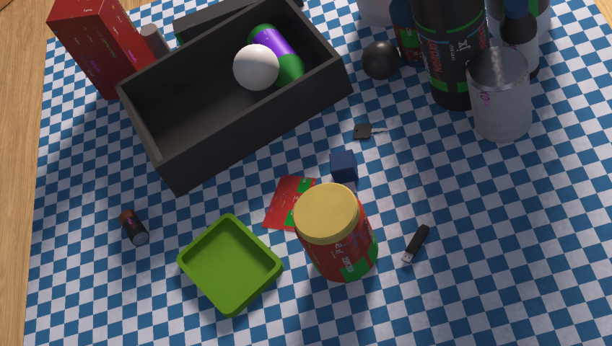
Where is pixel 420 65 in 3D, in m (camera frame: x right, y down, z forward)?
(0.166, -0.155, 1.082)

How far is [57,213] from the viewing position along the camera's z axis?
1126mm

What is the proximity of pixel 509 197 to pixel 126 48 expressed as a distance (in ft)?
2.009

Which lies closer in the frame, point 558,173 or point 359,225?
point 359,225

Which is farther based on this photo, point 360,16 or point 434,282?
point 360,16

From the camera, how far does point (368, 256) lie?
2.935ft

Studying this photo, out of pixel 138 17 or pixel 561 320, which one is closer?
pixel 561 320

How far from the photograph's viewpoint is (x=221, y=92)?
117.0 centimetres

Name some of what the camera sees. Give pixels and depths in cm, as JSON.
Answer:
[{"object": "can", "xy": [500, 94], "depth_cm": 88.8}, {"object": "ball", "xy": [380, 60], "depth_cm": 104.9}, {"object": "cylinder", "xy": [154, 40], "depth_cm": 122.6}, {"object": "box", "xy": [100, 41], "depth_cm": 112.2}]

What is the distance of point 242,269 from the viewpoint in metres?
0.969

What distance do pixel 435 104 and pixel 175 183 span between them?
381mm

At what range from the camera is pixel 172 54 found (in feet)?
3.755

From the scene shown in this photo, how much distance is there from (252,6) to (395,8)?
24.9 centimetres

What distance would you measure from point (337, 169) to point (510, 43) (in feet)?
0.905

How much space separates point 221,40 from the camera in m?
1.168

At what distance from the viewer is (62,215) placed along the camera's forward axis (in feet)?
3.677

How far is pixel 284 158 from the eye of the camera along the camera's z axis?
41.75 inches

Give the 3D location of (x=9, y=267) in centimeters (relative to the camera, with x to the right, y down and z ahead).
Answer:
(-77.8, 24.7, 195.7)
